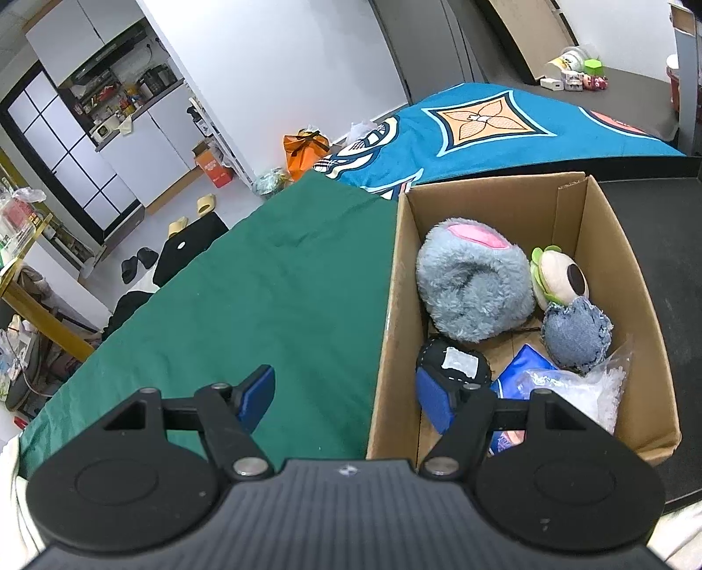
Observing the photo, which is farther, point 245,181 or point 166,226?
point 166,226

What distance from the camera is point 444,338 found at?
0.743 feet

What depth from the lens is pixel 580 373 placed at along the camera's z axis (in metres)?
0.175

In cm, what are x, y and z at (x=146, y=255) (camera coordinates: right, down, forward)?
(-116.1, -21.5, 163.3)

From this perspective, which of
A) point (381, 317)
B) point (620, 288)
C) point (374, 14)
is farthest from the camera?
point (374, 14)

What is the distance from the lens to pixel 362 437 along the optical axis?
9.50 inches

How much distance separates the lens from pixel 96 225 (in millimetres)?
2365

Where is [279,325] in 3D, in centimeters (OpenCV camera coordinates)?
(-7.4, 3.7, 35.5)

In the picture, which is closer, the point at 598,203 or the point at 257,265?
the point at 598,203

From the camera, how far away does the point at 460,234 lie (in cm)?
21.1

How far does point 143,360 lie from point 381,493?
490 mm

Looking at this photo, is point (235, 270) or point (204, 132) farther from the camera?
point (204, 132)

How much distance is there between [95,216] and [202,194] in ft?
4.717

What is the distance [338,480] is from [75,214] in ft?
10.948

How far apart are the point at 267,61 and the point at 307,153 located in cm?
47.2

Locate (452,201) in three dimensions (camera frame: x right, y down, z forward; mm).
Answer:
(81, -69, 233)

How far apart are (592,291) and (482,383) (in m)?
0.120

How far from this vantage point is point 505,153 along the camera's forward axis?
382 mm

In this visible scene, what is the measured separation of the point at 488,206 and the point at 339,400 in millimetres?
201

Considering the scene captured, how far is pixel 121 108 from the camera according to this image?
6.022ft

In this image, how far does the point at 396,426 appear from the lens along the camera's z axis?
164 mm

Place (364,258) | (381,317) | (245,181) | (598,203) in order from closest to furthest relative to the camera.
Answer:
(598,203), (381,317), (364,258), (245,181)

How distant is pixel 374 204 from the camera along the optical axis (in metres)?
0.420
